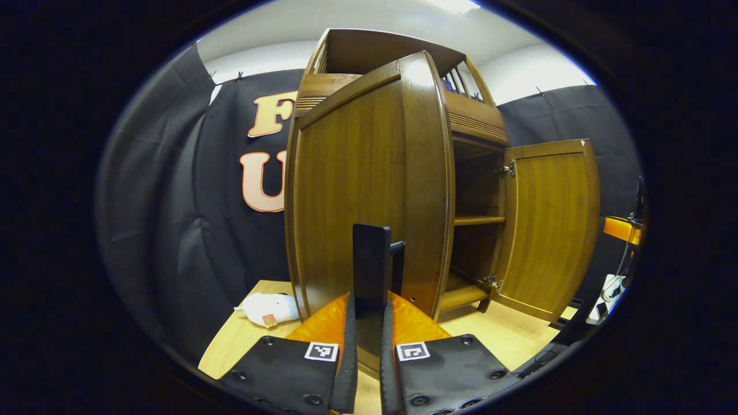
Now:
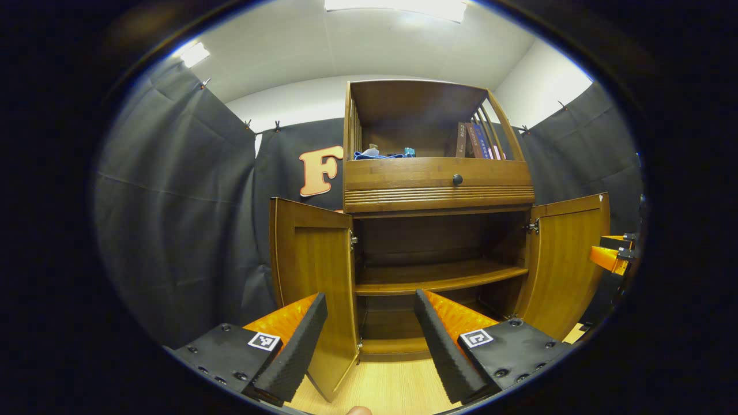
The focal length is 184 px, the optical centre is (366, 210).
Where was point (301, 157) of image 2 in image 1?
[256, 100]
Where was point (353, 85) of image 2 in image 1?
[331, 32]
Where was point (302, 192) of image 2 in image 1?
[250, 133]
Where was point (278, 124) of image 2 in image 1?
[240, 75]
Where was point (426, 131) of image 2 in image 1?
hidden
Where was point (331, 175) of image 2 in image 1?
[284, 116]
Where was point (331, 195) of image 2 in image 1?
[281, 134]
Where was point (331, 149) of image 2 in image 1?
[289, 94]
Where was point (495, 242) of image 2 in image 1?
[459, 194]
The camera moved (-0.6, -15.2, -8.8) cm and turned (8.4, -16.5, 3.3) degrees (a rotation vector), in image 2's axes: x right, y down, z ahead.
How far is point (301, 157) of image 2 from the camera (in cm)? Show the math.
Match in image 1: (256, 100)
Lens distortion: too large to triangulate
Estimated depth ≈ 98.5 cm
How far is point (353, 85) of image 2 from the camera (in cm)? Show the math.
Match in image 1: (331, 32)
Lens distortion: too large to triangulate
Estimated depth ≈ 54.7 cm
